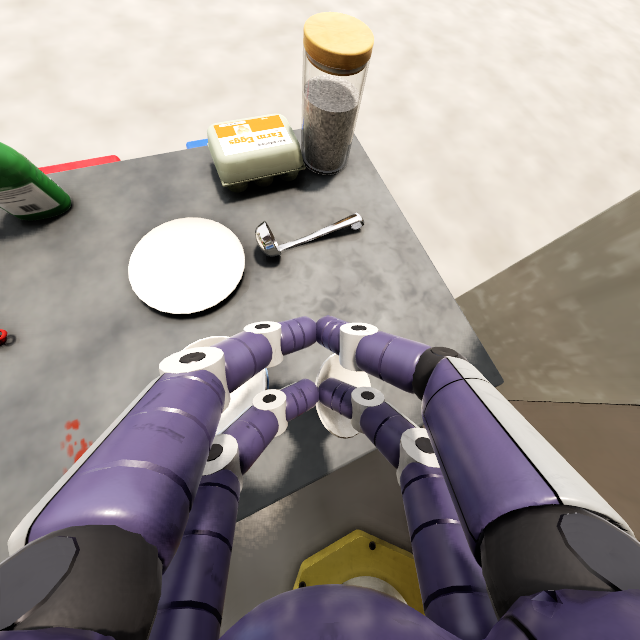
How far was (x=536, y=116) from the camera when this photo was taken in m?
1.845

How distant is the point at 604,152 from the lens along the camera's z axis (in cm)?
178.9

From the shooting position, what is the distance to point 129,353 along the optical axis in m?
0.331

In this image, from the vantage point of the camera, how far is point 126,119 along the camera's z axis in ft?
4.626

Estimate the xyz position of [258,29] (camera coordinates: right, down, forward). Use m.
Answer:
(-0.494, -2.334, 1.831)

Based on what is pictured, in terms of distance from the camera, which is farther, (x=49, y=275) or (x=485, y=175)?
(x=485, y=175)

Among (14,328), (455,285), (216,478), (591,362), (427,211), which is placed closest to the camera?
(216,478)

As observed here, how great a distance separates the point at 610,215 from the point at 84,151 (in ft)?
7.128

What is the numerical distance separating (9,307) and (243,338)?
0.455 m

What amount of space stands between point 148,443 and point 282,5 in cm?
336.3

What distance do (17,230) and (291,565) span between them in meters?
1.214

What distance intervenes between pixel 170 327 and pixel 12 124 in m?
2.150

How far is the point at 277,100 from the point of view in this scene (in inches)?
62.92

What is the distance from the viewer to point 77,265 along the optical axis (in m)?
0.362

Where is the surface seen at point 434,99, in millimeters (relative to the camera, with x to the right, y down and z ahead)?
(894, -1722, 1780)

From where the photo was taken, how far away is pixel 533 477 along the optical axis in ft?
0.166

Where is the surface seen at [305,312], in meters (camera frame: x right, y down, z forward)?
(-0.024, -0.012, 0.376)

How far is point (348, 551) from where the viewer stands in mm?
832

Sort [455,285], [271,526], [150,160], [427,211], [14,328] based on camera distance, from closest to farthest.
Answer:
[14,328] < [150,160] < [271,526] < [455,285] < [427,211]

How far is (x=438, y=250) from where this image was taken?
4.402ft

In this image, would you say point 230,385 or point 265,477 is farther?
point 265,477

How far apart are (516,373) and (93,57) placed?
2936mm
